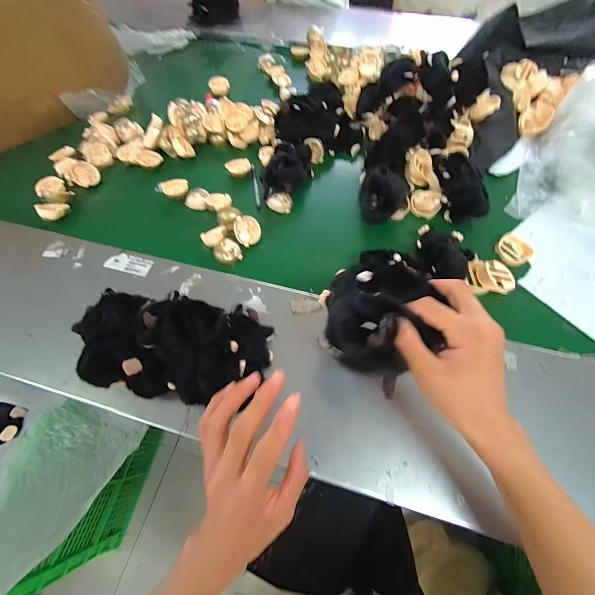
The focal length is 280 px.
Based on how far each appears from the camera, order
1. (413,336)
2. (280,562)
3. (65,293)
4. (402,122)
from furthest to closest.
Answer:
(65,293) > (402,122) > (280,562) > (413,336)

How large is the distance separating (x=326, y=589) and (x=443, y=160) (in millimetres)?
709

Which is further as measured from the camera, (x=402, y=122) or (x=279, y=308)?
(x=402, y=122)

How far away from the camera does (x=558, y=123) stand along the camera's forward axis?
59.3 centimetres

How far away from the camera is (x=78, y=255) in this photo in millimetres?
490

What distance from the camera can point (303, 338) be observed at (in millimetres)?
413

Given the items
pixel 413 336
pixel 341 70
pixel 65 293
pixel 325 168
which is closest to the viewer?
pixel 413 336

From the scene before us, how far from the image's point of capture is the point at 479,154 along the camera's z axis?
23.35 inches

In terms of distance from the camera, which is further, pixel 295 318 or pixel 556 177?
pixel 556 177

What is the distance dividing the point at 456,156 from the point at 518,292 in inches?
10.33

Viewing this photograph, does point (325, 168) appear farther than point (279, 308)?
Yes

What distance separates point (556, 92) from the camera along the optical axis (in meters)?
0.621

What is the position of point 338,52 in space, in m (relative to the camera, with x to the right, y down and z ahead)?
(0.112, -0.678, 0.778)

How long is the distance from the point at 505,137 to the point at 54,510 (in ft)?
3.629

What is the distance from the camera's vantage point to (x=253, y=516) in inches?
8.52

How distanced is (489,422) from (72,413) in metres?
0.678

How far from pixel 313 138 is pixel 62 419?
743mm

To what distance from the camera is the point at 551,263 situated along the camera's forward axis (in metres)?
0.497

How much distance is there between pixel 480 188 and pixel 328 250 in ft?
0.946

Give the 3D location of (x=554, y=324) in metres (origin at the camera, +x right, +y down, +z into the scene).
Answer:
(0.414, 0.044, 0.453)

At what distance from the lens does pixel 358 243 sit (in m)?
0.559

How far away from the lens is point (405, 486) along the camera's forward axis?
0.333 metres

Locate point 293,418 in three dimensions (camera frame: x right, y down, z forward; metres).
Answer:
(-0.003, 0.092, 0.212)
